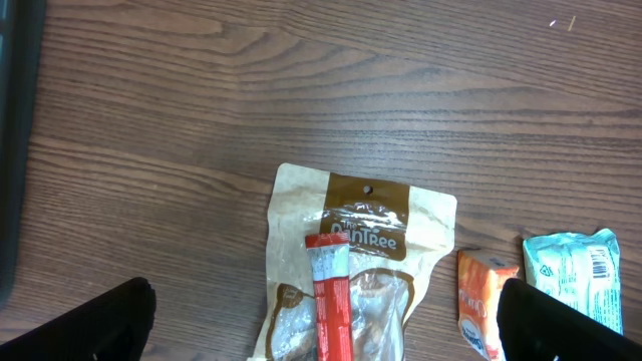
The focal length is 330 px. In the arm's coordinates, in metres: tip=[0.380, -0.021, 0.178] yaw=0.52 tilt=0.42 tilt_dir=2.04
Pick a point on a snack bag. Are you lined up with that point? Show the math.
Snack bag: at (395, 217)
Where the gripper would land: (315, 216)
Gap right in the image ~ 0.064 m
Gap up in the image ~ 0.000 m
Image right, in the arm's axes = (cos(yaw), sin(yaw)) = (cos(0.52), sin(0.52)) = (0.868, 0.497)
Image up, in the arm's axes = (-sin(yaw), cos(yaw)) = (-0.497, 0.868)
Move = gap right * image right + gap up * image up = 0.064 * (0.868, 0.497) + 0.000 * (-0.497, 0.868) = (0.056, 0.032) m
New position = tip + move = (0.380, -0.021) + (0.056, 0.032) = (0.436, 0.011) m
Distance to move = sqrt(0.056**2 + 0.032**2) = 0.064 m
Lined up (within 0.02 m)? 0.064 >= 0.02, so no
